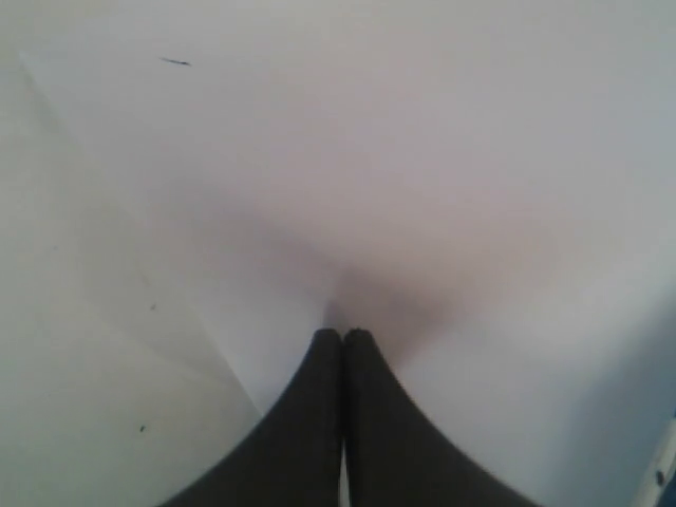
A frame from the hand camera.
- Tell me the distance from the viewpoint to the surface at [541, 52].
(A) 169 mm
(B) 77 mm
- A
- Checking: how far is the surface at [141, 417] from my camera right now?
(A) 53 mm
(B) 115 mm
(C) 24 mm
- B
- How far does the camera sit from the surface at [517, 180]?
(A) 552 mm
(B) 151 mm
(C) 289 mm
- B
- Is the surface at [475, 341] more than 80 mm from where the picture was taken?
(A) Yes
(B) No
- A
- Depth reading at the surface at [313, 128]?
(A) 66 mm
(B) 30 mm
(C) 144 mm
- C
